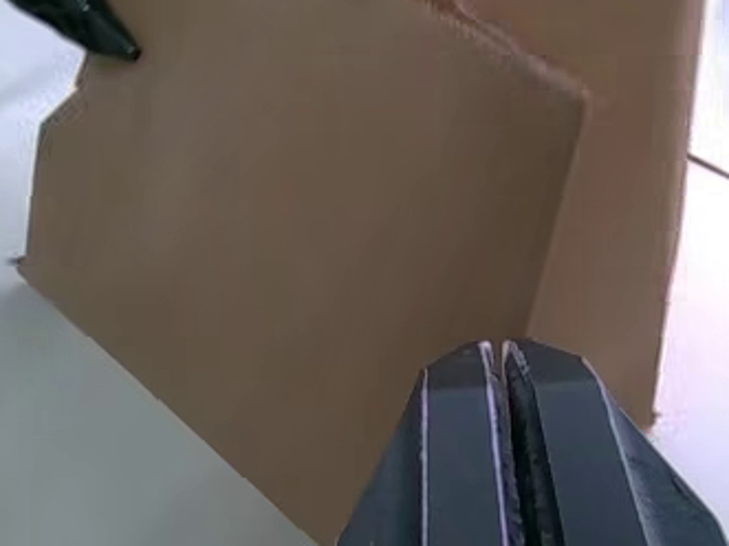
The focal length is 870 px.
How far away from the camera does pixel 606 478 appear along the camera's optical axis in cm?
6.8

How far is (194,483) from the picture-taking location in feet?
0.809

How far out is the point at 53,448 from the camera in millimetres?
258

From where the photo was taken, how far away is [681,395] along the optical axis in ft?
0.862

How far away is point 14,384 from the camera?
0.273 meters

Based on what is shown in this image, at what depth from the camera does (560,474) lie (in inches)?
2.66

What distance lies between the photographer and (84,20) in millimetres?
244

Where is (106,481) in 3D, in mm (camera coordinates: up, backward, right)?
(-59, -249, -72)

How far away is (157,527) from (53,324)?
84 millimetres

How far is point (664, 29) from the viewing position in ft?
0.480

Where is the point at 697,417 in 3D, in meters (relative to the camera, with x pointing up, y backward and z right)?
(-0.044, -0.257, 0.102)

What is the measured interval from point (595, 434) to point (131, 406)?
215 millimetres

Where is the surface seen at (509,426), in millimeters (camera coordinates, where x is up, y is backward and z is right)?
(-14, -76, 13)

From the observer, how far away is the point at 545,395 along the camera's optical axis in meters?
0.076
